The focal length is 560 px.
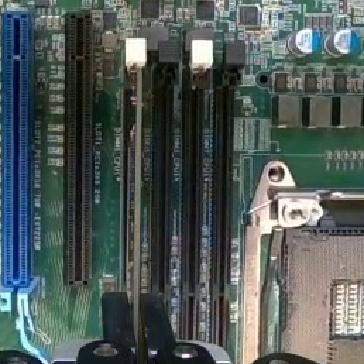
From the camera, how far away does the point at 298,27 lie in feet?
0.64

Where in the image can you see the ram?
(138, 217)

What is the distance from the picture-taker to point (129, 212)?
0.19 meters

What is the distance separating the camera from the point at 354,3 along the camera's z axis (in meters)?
0.20

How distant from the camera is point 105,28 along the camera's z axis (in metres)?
0.18

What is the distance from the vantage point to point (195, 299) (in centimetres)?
19.7

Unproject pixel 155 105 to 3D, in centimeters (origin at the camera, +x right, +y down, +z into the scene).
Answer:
(-0.9, -2.6, 18.7)

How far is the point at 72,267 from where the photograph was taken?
0.19m

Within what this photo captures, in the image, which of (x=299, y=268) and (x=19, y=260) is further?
(x=299, y=268)

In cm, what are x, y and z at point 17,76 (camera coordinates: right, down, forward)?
(-5.4, -3.4, 17.5)

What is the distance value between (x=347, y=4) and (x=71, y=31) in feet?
0.31

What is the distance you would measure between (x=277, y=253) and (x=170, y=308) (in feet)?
0.14

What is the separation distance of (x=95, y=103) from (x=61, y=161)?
0.075 ft

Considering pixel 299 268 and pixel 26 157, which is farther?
pixel 299 268

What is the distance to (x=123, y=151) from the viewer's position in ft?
0.62

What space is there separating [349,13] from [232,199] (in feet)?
0.25

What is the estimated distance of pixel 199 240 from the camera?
196 millimetres
